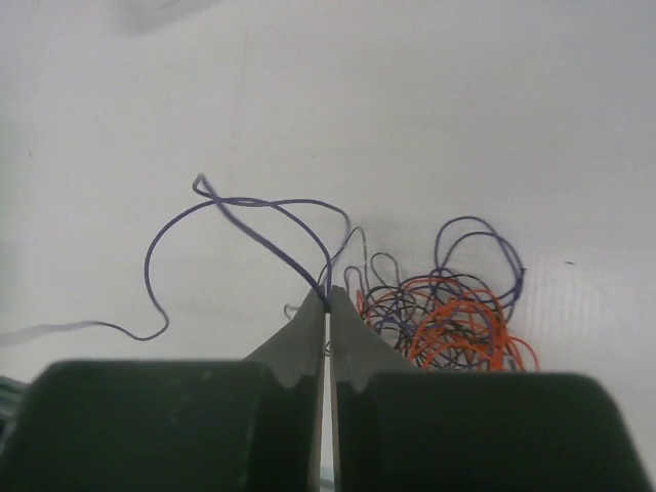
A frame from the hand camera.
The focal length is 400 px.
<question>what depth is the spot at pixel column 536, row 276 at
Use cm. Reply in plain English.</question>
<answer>In camera coordinates, the spot at pixel column 536, row 276 has a depth of 28.4 cm.</answer>
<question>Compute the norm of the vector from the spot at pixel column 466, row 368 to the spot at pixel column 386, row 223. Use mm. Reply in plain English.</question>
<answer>The 3D distance between the spot at pixel column 466, row 368 and the spot at pixel column 386, row 223 comes to 124 mm.</answer>
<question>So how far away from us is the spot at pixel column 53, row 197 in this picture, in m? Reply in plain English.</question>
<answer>The spot at pixel column 53, row 197 sits 0.470 m from the camera.</answer>
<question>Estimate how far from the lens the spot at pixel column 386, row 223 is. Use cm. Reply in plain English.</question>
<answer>From the viewpoint of this photo, the spot at pixel column 386, row 223 is 32.5 cm away.</answer>
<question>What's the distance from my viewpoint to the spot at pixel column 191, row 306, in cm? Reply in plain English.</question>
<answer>The spot at pixel column 191, row 306 lies at roughly 38.6 cm from the camera.</answer>
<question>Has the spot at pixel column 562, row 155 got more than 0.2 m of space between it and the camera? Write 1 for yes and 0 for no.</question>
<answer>1</answer>
